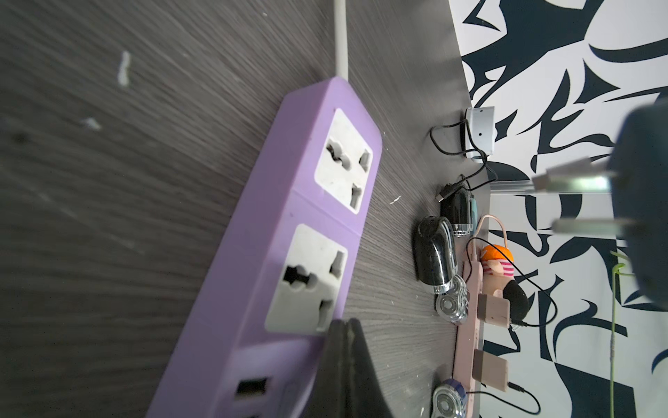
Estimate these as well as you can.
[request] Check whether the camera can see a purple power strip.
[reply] Yes
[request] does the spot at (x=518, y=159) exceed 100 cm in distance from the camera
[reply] No
